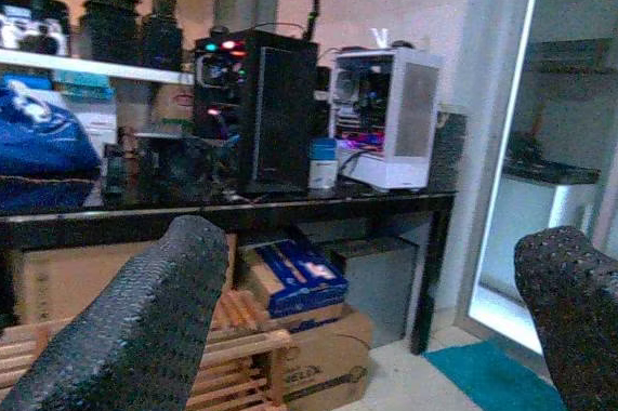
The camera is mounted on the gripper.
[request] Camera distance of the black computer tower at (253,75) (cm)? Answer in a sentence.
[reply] The depth of the black computer tower at (253,75) is 100.4cm.
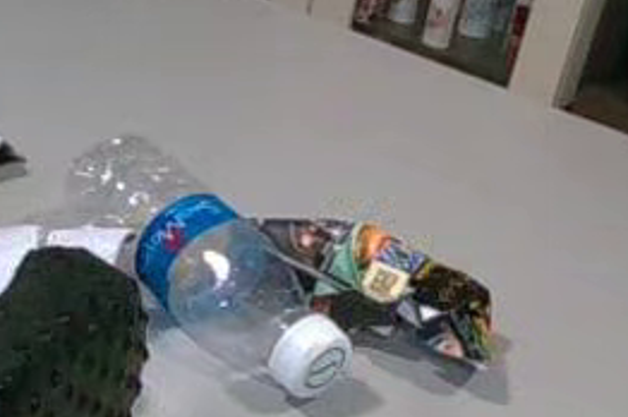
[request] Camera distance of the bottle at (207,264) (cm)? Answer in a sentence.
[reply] The depth of the bottle at (207,264) is 36.4cm.
